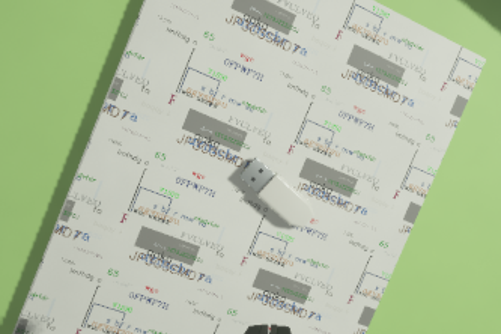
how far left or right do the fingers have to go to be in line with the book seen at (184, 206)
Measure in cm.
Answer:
Left 5.0 cm
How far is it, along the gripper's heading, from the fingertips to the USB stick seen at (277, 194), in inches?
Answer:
Approx. 4.1 in
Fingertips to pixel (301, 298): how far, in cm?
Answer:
Approx. 12.0 cm
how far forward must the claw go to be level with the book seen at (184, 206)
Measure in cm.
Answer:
Approx. 10.5 cm
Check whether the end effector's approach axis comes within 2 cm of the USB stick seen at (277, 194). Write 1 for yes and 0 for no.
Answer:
1
